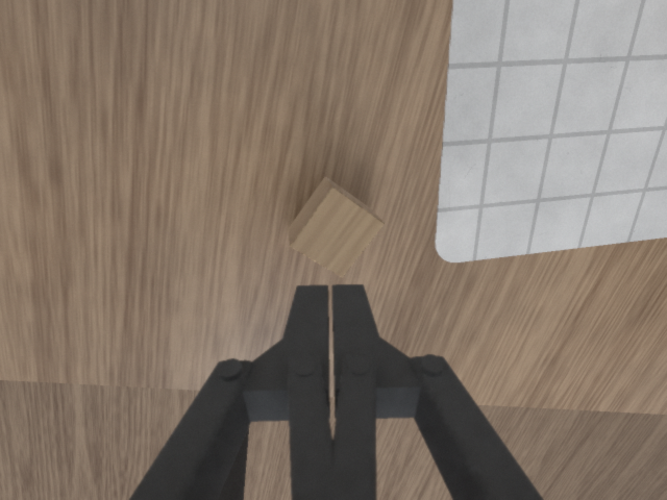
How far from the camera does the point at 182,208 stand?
14.8 centimetres

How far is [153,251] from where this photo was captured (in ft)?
0.503

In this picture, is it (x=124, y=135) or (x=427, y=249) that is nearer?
(x=124, y=135)

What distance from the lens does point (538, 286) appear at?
19.7 centimetres

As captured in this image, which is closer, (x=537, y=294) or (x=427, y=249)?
(x=427, y=249)

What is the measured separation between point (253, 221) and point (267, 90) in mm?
56

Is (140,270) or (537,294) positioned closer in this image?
(140,270)

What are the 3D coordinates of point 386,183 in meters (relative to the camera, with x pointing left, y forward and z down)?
(-0.025, 0.158, -0.031)

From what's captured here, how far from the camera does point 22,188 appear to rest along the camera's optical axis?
135 millimetres

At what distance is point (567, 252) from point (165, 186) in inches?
8.30

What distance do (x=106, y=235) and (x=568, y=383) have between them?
294 millimetres

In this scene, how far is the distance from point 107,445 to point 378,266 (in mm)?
1309

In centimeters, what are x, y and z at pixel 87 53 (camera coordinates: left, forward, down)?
(8.9, 12.2, -7.1)

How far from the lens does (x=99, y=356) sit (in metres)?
0.170

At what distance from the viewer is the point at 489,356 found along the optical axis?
0.698 ft

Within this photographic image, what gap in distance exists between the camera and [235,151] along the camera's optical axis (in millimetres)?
142

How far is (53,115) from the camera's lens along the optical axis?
0.127 meters

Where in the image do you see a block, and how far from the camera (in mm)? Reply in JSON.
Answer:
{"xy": [334, 227], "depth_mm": 139}
